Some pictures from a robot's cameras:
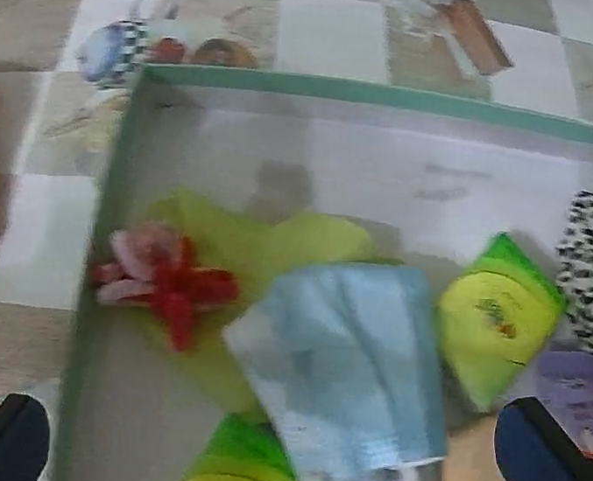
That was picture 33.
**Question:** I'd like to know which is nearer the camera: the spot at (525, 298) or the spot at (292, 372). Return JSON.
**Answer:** {"result": "spot at (292, 372)"}

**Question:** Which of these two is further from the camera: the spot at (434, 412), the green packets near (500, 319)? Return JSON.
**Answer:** {"result": "green packets near (500, 319)"}

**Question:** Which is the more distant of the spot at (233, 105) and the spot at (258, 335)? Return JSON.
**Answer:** {"result": "spot at (233, 105)"}

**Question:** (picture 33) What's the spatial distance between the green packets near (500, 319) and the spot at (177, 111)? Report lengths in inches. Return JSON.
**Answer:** {"result_in": 7.2}

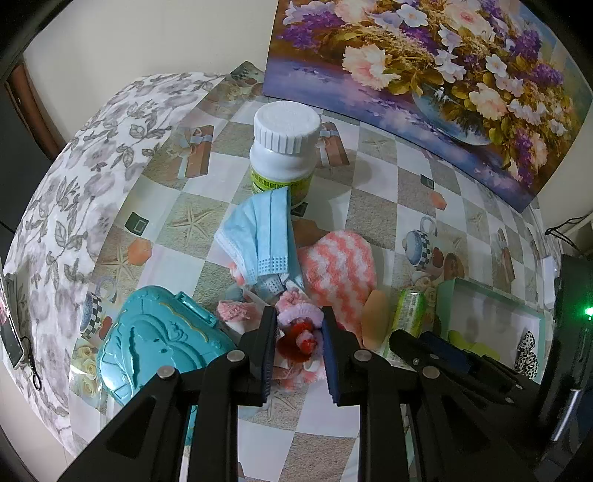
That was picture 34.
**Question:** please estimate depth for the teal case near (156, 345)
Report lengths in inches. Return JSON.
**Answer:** {"result_in": 3.8}

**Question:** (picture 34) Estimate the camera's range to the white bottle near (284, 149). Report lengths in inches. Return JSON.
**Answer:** {"result_in": 6.0}

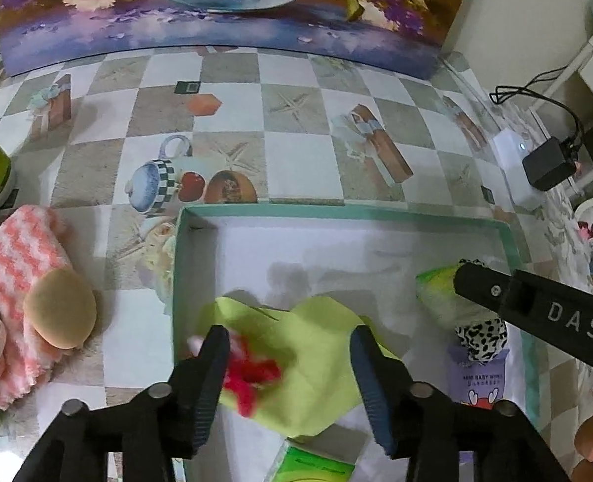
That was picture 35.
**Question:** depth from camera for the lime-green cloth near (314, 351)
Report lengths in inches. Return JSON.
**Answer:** {"result_in": 7.0}

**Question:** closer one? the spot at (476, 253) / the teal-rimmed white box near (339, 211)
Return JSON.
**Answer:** {"result": "teal-rimmed white box near (339, 211)"}

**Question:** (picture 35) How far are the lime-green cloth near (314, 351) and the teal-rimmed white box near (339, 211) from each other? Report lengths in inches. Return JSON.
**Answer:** {"result_in": 3.8}

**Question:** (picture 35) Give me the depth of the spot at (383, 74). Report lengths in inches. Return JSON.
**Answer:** {"result_in": 13.7}

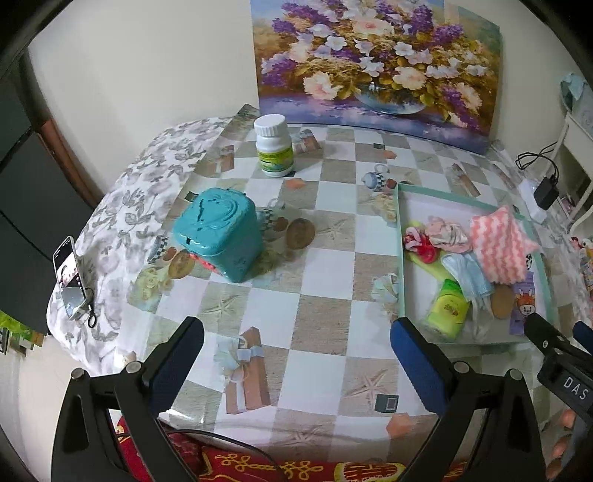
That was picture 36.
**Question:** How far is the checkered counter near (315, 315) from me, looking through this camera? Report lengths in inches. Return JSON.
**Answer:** {"result_in": 10.1}

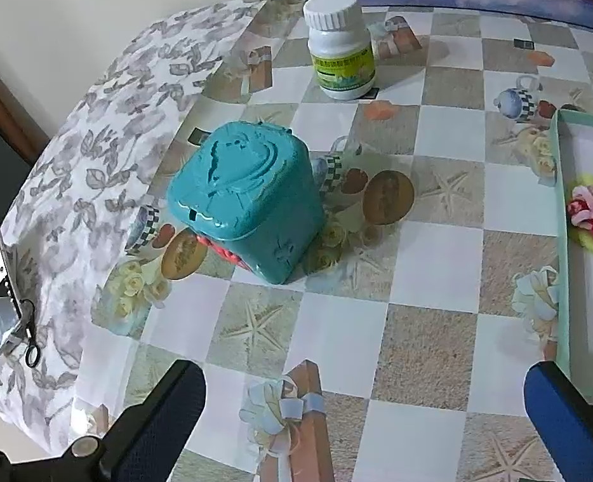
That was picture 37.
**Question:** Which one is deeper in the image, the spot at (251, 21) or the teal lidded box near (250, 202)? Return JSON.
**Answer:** {"result": "spot at (251, 21)"}

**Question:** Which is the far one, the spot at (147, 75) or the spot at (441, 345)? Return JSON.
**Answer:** {"result": "spot at (147, 75)"}

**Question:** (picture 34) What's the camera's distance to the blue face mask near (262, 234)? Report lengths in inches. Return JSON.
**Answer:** {"result_in": 6.5}

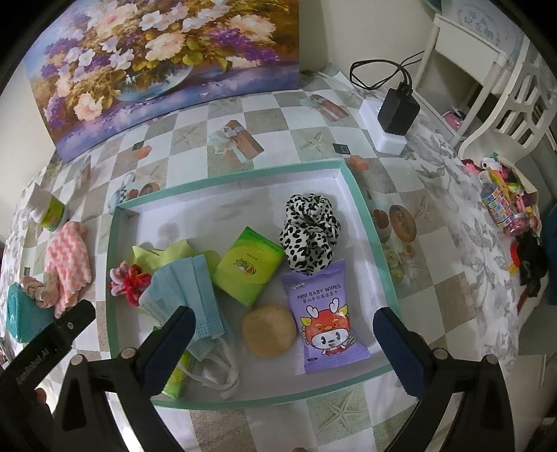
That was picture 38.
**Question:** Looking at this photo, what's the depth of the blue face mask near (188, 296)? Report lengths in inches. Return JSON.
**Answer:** {"result_in": 6.5}

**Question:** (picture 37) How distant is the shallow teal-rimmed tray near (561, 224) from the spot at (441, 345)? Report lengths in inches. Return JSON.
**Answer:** {"result_in": 4.8}

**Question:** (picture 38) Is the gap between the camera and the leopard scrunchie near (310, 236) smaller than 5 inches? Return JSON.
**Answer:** {"result": false}

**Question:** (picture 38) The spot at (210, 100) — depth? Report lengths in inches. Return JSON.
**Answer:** {"result_in": 13.1}

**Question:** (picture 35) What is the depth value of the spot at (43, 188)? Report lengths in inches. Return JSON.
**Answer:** {"result_in": 7.6}

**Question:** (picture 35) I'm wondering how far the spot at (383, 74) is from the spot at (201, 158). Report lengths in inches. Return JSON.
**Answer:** {"result_in": 10.7}

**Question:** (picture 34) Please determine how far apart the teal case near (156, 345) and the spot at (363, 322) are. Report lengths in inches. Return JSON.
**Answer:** {"result_in": 6.0}

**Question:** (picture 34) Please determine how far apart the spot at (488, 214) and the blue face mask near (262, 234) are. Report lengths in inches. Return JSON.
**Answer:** {"result_in": 15.2}

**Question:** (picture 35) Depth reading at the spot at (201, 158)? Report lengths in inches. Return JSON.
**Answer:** {"result_in": 9.2}

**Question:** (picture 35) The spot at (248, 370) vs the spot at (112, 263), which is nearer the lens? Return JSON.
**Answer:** {"result": "spot at (248, 370)"}

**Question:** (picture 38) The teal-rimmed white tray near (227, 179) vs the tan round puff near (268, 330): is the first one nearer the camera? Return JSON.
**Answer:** {"result": false}

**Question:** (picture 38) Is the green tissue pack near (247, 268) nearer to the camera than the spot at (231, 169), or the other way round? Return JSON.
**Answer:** {"result": "green tissue pack near (247, 268)"}

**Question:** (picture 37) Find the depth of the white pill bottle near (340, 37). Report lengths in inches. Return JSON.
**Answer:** {"result_in": 12.3}

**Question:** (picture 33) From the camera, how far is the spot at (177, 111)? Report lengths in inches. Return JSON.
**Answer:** {"result_in": 10.3}

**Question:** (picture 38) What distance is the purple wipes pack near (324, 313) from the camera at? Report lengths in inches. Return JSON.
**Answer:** {"result_in": 7.2}

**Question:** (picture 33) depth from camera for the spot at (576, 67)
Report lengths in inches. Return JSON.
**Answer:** {"result_in": 12.1}

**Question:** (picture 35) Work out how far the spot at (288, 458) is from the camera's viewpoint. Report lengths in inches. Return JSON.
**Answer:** {"result_in": 5.7}

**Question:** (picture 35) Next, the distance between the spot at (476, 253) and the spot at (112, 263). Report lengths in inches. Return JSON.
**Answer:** {"result_in": 12.4}

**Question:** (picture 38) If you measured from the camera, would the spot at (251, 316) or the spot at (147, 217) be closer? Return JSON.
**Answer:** {"result": "spot at (251, 316)"}

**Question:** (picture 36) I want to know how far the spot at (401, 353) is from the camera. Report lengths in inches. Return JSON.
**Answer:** {"result_in": 3.6}

